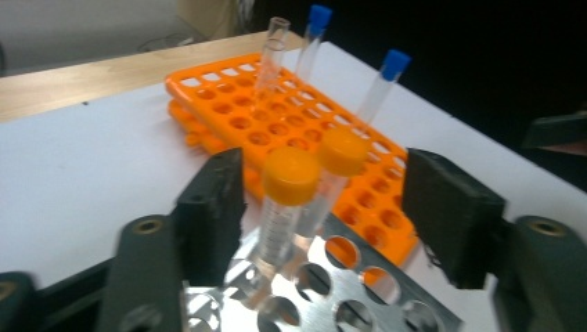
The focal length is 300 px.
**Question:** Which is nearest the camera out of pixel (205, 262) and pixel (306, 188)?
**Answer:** Pixel (205, 262).

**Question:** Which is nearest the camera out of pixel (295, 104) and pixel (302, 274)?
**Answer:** Pixel (302, 274).

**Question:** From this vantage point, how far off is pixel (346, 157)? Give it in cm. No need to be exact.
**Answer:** 12 cm.

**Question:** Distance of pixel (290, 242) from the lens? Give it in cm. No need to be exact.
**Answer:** 14 cm.

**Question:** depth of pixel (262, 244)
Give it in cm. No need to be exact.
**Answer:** 14 cm.

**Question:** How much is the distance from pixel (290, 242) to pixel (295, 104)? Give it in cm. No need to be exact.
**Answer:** 18 cm.

